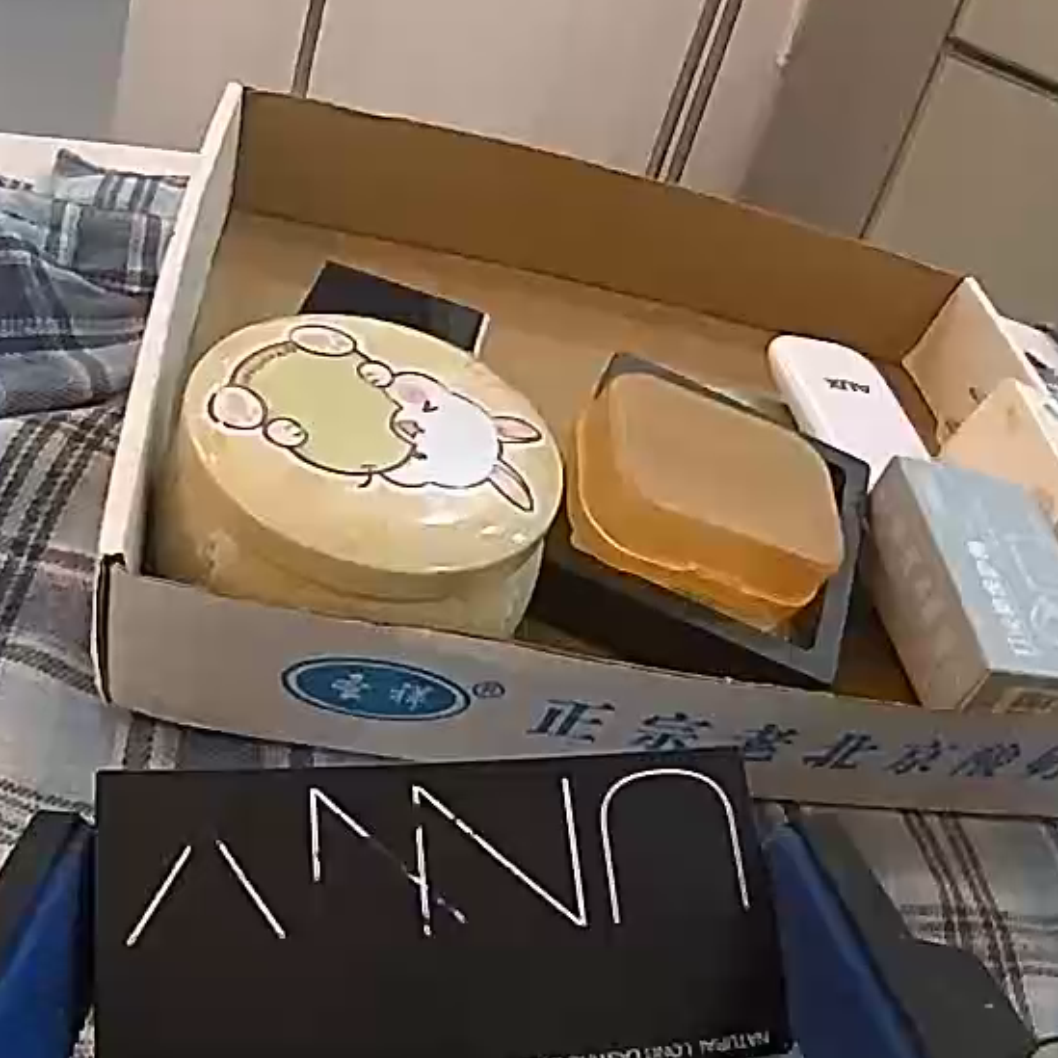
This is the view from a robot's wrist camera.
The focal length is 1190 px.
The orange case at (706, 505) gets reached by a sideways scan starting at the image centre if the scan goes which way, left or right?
right
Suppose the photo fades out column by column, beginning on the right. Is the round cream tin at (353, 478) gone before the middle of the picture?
no
